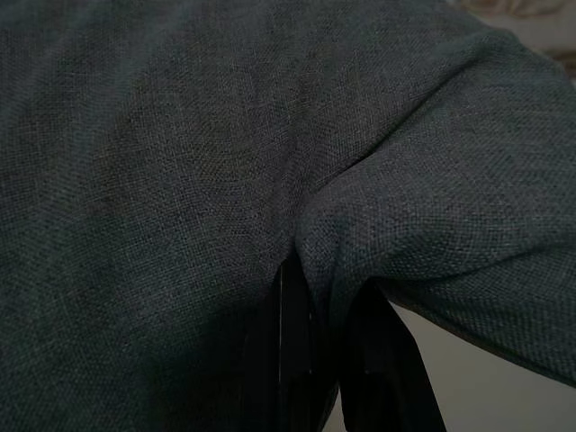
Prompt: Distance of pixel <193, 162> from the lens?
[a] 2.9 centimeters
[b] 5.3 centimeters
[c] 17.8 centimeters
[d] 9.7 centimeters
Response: [d]

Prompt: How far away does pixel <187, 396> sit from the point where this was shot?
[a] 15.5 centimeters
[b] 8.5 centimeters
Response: [b]

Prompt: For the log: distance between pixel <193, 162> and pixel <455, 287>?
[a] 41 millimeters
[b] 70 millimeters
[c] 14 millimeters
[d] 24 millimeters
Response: [b]

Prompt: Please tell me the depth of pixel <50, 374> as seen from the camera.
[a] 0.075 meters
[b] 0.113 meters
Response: [a]

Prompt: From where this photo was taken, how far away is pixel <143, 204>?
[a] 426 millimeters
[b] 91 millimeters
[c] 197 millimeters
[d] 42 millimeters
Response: [b]

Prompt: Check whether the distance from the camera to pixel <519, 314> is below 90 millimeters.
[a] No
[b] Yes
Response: [b]

